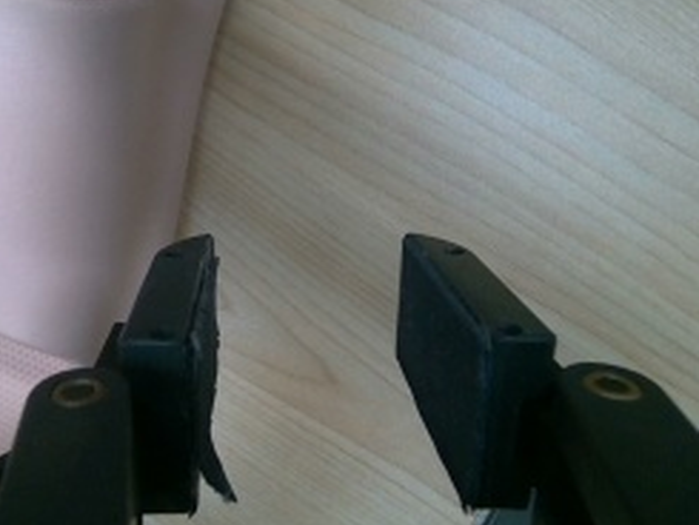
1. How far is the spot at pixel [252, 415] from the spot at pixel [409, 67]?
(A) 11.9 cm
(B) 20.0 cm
(A)
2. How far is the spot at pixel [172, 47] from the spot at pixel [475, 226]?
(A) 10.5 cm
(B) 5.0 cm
(A)
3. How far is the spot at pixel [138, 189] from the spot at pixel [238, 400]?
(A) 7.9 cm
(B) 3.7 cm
(A)
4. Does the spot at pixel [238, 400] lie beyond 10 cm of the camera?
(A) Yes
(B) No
(A)
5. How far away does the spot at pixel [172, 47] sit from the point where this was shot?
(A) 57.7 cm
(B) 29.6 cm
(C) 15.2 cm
(C)
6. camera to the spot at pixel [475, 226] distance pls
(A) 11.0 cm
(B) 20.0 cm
(B)
